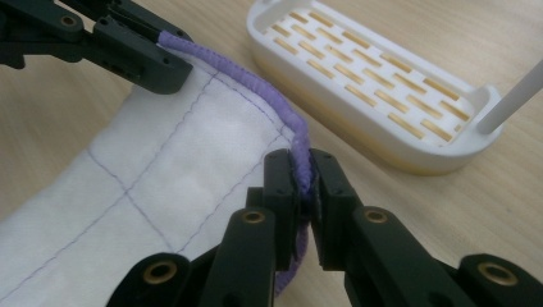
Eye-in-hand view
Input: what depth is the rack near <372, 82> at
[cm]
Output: Roughly 17.0 centimetres.
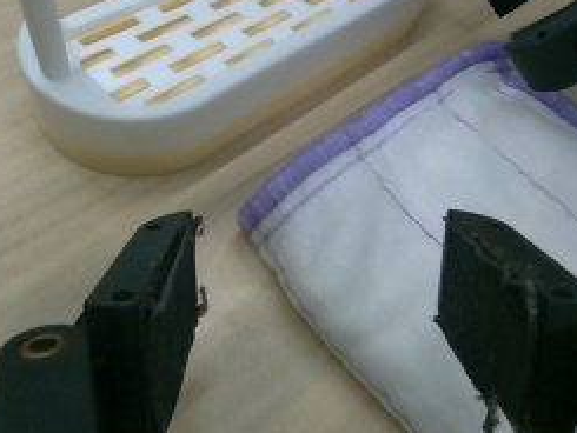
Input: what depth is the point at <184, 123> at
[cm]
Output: Roughly 13.8 centimetres.
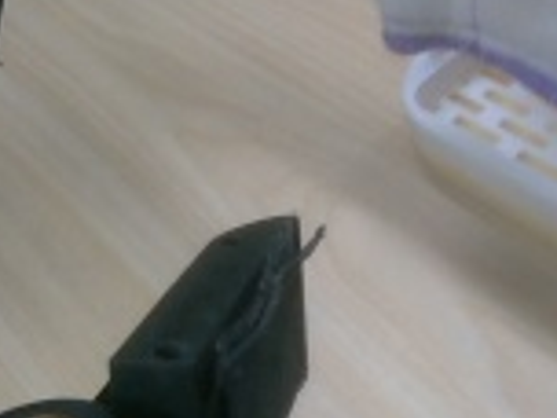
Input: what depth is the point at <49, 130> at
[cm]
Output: Roughly 38.1 centimetres.
